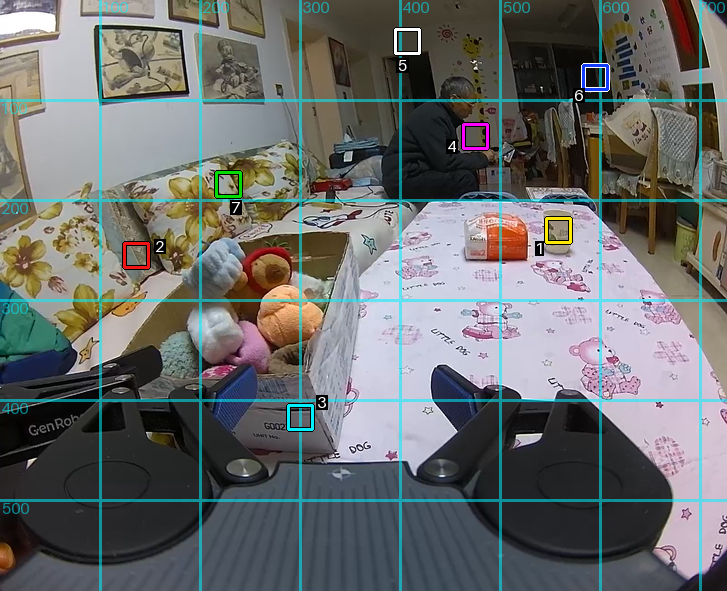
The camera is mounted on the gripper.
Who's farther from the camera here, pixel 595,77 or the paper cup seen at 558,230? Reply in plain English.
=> Pixel 595,77 is further.
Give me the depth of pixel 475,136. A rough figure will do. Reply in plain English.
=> Roughly 335 cm.
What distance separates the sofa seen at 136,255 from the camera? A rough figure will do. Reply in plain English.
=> It's about 95 cm away.
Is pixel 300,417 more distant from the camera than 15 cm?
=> yes
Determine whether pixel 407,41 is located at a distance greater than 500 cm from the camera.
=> no
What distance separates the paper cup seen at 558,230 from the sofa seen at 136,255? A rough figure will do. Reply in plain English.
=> Straight line: 113 cm.
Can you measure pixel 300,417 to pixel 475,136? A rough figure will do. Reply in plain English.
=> 393 cm or so.
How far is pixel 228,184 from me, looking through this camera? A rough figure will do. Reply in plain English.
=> Its depth is about 121 cm.
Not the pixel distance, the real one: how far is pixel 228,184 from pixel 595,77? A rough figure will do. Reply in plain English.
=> Looks like 449 cm.
